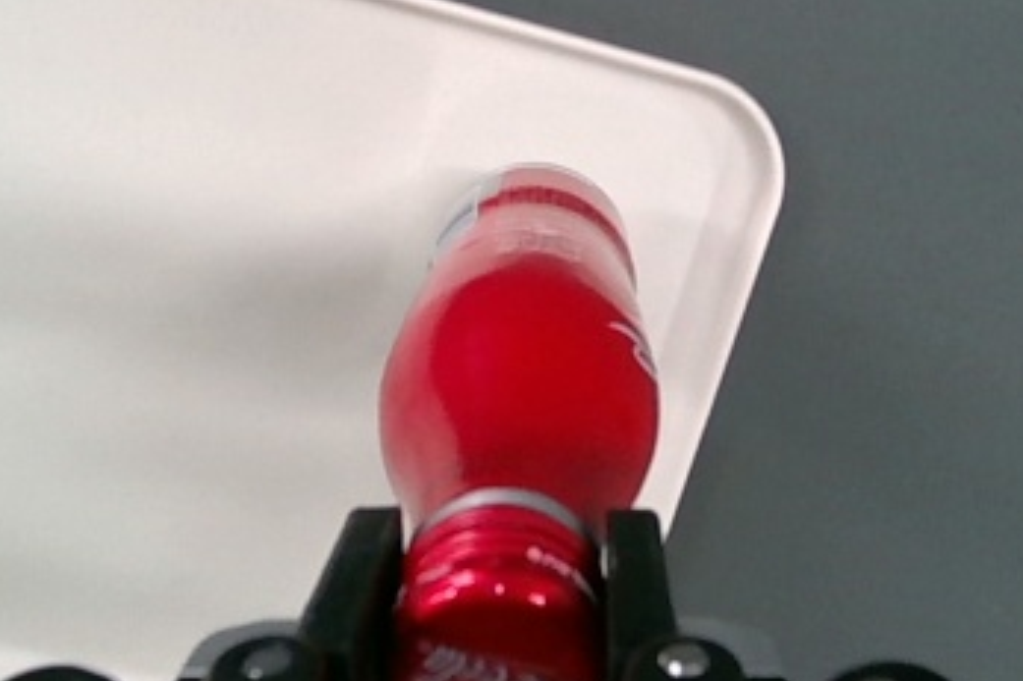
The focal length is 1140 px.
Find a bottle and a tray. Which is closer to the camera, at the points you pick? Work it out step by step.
Bottle: at (517, 378), depth ≈ 17.3 cm
Tray: at (25, 207), depth ≈ 34.2 cm
Comparison: 17.3 < 34.2
Closer to the camera: bottle
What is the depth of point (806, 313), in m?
0.367
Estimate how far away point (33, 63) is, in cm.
33.2
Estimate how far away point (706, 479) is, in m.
0.378
